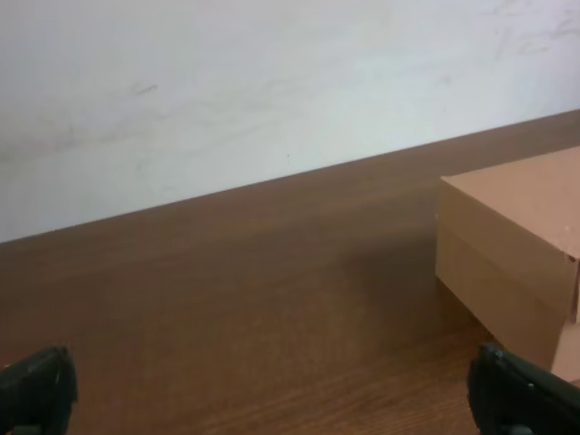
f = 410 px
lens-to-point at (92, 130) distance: 21.6 inches.
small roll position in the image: Can't see any small roll.
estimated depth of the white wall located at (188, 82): 21.8 inches.
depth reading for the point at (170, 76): 21.4 inches.
